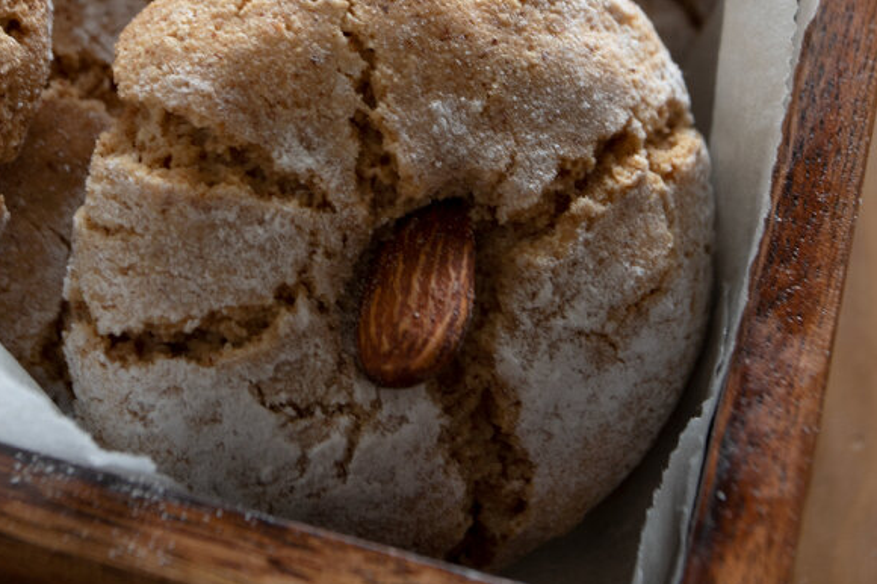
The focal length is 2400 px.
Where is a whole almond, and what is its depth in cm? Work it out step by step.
Position in the image: (419, 297)
Opposite edges: (386, 386), (451, 201)
Apparent span = √((451 − 386)² + (386 − 201)²) = 196 px
Physical span ≈ 2.1 cm
Distance from the camera = focal length × physical span / apparent span = 2400 × 2.1 / 196 = 25.7 cm
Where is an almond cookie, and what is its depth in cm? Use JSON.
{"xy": [366, 144], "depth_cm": 25.7}
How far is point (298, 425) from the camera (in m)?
0.26
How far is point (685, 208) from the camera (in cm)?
27.1
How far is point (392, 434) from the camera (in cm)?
25.9
